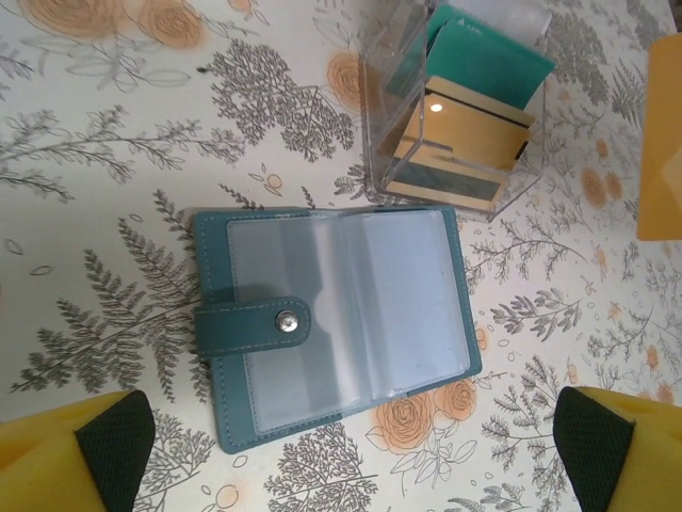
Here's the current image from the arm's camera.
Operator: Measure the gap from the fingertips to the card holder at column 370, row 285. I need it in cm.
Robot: about 12.4 centimetres
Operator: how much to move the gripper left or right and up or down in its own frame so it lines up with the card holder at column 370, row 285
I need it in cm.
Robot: right by 1.1 centimetres, down by 3.6 centimetres
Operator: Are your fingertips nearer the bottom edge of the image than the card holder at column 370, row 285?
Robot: yes
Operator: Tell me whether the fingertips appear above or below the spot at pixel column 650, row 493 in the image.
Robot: above
